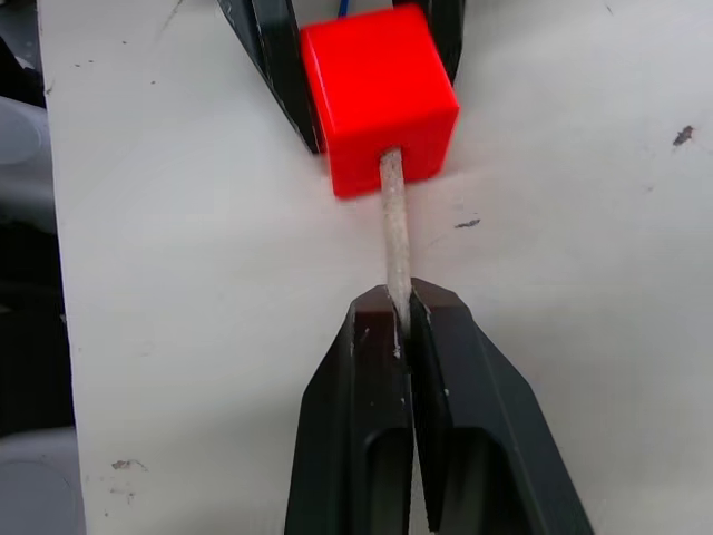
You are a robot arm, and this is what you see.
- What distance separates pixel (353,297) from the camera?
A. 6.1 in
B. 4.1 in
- B
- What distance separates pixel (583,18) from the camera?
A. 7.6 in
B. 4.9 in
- B
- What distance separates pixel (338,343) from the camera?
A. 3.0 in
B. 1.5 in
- A
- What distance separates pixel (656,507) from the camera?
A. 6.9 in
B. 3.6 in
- B
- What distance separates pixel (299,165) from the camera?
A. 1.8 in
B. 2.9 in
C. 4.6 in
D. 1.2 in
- C
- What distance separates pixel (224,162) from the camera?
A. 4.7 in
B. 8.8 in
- A
